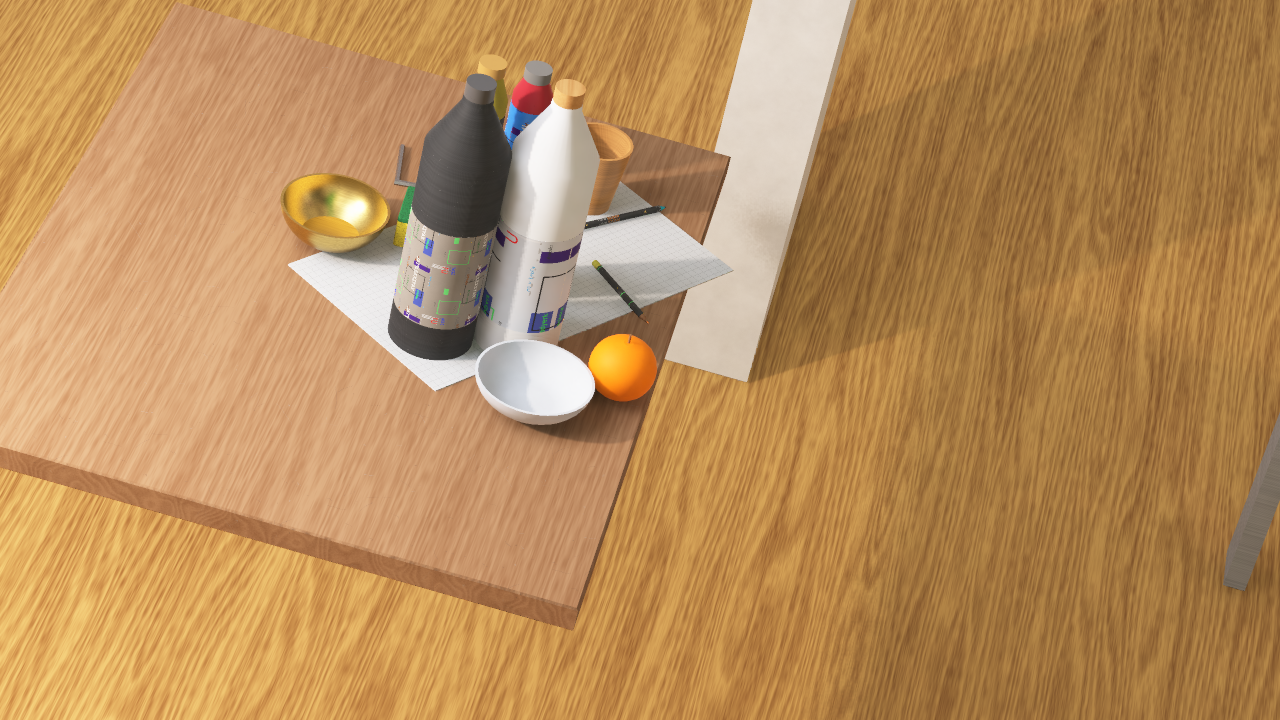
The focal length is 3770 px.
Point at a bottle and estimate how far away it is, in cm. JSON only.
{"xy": [540, 224], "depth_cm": 373.7}
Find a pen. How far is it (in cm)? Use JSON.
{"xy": [623, 216], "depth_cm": 407.5}
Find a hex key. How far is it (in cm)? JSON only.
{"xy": [399, 169], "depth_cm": 406.6}
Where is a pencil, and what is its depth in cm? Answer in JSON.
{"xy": [619, 290], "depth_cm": 396.6}
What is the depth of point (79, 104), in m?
5.601
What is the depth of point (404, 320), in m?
3.802
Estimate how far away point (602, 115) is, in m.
5.855
